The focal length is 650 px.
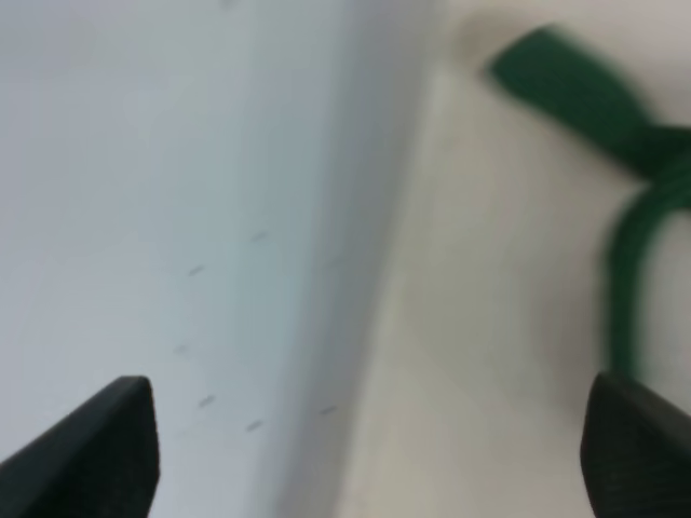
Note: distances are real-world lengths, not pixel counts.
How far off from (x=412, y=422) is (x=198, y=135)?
0.157 meters

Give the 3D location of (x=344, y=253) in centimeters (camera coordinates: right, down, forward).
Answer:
(0.0, -0.1, 29.0)

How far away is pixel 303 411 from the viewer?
0.298 m

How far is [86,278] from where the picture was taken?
0.988 feet

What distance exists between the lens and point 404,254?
0.943 ft

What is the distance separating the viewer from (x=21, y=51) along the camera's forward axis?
287 millimetres

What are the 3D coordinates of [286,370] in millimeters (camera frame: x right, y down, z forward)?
(-26, 53, 298)

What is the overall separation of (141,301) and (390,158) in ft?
0.426

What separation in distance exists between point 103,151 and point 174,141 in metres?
0.032

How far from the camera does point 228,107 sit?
28.7cm

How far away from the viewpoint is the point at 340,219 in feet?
0.948

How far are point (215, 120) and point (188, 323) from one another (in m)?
0.092

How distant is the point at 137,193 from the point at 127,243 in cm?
2.3

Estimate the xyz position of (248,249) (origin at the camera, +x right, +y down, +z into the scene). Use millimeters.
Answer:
(-43, -2, 294)

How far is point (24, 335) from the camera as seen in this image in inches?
12.03

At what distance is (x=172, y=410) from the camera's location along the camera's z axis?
30.4 cm

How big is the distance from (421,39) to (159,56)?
11.3cm

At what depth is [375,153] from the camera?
28.3 centimetres
